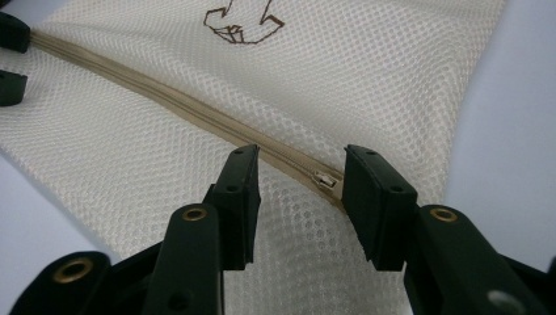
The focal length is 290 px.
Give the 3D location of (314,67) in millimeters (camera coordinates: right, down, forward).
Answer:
(23, -56, 178)

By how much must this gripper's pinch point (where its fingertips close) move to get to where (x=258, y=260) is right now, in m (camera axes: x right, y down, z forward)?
(-0.015, 0.030, -0.011)

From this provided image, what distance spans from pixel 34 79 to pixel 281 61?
7.06 inches

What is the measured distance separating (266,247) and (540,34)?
22.5cm

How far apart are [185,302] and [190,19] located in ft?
0.72

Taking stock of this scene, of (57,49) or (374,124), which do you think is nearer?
(374,124)

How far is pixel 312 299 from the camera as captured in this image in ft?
0.31

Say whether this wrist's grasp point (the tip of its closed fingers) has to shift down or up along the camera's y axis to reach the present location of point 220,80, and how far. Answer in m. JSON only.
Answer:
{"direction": "up", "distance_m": 0.050}

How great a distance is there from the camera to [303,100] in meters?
0.16

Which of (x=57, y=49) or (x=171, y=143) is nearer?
(x=171, y=143)

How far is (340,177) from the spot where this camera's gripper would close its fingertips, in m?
0.02

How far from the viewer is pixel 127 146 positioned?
0.16 m

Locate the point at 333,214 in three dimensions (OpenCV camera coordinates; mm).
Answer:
(21, 22, 109)

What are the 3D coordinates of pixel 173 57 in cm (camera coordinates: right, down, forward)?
(-6.3, -6.1, 17.3)

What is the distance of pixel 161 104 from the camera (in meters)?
0.17

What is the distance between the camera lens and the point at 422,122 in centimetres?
14.6

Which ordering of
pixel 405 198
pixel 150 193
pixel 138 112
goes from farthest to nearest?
1. pixel 138 112
2. pixel 150 193
3. pixel 405 198

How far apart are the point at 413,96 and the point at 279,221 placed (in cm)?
10.6

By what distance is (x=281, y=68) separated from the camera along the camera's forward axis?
0.18 m

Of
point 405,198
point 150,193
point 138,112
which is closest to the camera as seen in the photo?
point 405,198

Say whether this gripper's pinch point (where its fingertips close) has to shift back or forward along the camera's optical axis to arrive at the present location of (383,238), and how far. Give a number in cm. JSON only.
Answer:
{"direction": "back", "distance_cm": 3.9}

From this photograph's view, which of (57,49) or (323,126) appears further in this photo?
(57,49)

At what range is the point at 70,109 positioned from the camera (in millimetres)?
190

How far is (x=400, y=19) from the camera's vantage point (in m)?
0.17

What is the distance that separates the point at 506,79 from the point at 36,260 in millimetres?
282

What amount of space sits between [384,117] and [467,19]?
3.90 inches

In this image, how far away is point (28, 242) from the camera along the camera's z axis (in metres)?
0.15
